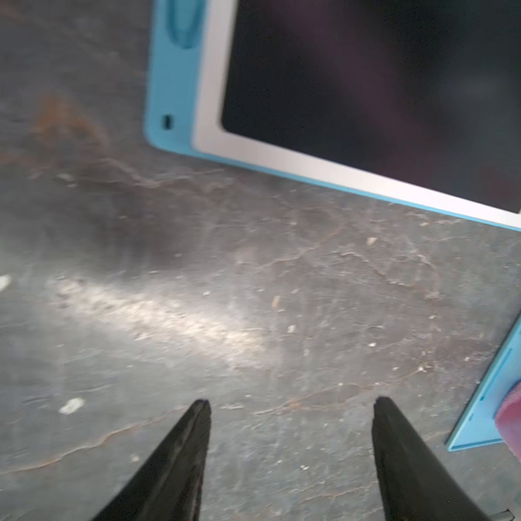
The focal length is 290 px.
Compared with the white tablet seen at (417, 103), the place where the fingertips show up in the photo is lower.
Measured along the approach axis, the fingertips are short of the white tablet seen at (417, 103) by 106mm.
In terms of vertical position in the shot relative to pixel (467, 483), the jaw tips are further up.
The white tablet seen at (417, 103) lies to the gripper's right.
